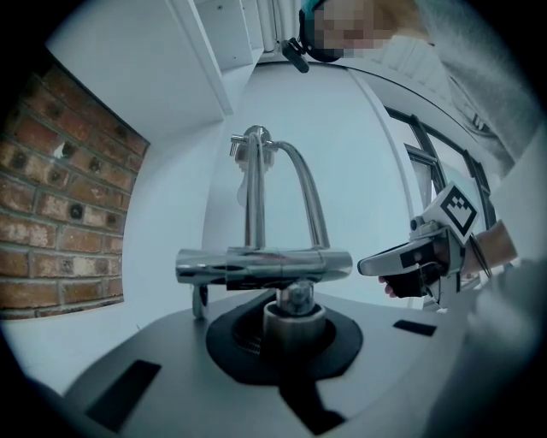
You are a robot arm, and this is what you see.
Q1. how far away is point x=182, y=292 from the camera in this shot
Give it in metres. Format: JSON
A1. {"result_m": 0.166}

Q2. Roughly how far is point x=182, y=292 from point x=160, y=229 in the actual scene? Give it in metres. Format: JSON
A2. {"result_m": 0.119}

Q3. dist point x=198, y=194 to point x=336, y=164? Give it in metres. Format: JSON
A3. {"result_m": 0.564}

Q4. how far apart point x=344, y=205 and point x=190, y=190
Give it in metres. Format: JSON
A4. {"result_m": 0.521}

Q5. Point x=198, y=194 nearer to the lens than point x=378, y=132? Format: JSON
A5. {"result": true}

